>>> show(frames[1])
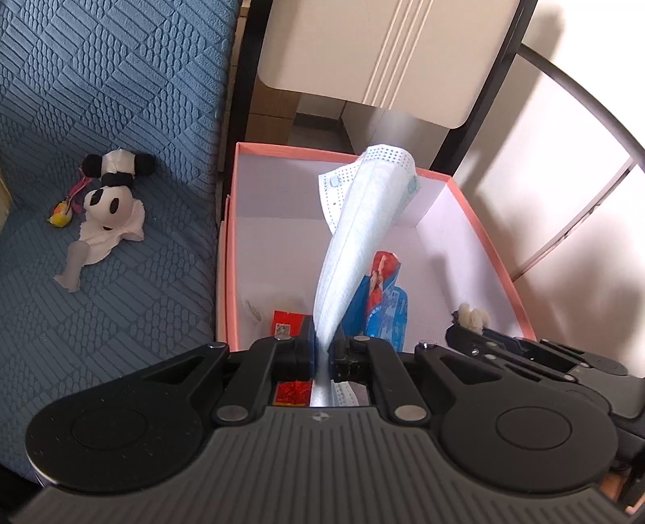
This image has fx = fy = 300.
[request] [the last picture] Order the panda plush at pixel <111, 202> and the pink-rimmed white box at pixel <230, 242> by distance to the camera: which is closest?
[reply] pink-rimmed white box
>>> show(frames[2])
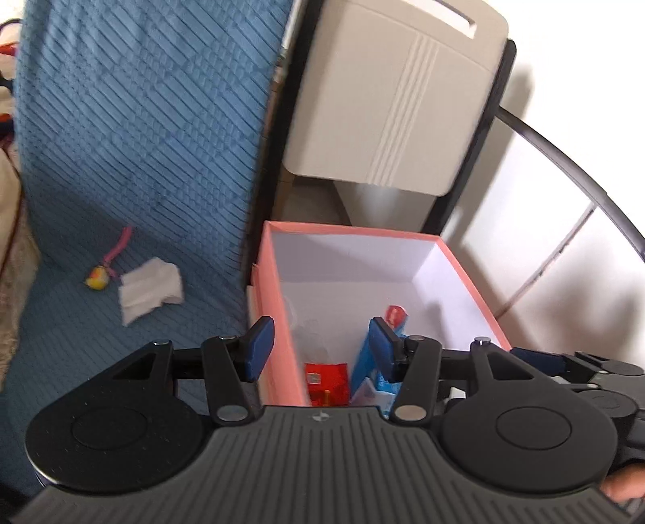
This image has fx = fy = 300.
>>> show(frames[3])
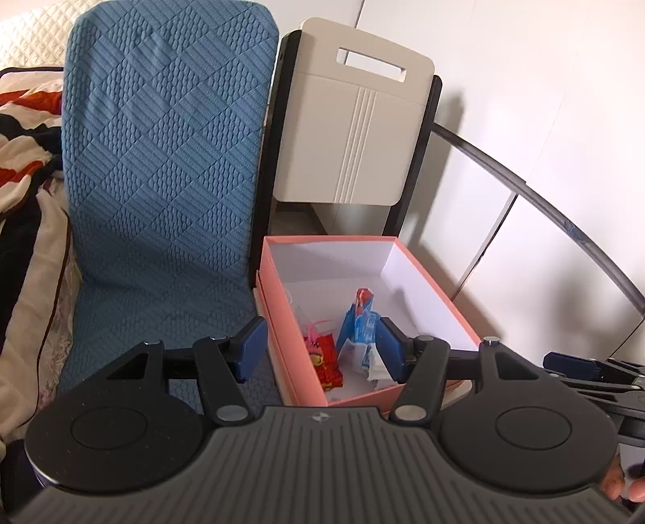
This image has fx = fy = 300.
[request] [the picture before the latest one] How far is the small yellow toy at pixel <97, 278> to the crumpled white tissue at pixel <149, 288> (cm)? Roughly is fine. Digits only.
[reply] 9
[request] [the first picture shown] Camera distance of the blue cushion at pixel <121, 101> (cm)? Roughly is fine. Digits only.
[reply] 25
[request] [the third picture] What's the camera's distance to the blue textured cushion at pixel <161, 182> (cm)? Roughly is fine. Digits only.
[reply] 45
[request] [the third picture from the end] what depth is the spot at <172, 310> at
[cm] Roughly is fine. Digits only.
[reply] 30
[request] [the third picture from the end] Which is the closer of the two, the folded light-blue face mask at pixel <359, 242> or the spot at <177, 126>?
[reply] folded light-blue face mask at pixel <359, 242>
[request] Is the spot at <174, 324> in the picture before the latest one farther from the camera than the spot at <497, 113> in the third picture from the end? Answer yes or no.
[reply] No.
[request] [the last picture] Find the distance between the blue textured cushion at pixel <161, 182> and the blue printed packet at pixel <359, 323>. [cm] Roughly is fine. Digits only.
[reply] 41
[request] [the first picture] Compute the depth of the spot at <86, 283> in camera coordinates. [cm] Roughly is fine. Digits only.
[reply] 28
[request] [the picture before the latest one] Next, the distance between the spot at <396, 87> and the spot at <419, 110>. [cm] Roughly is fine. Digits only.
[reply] 5
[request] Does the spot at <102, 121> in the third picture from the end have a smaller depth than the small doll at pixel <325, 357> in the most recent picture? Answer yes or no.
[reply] Yes.
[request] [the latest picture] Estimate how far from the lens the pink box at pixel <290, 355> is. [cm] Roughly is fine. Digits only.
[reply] 42
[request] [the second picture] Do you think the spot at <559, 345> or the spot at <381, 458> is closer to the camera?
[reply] spot at <381, 458>
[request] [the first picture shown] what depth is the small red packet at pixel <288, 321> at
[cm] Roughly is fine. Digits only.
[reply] 30
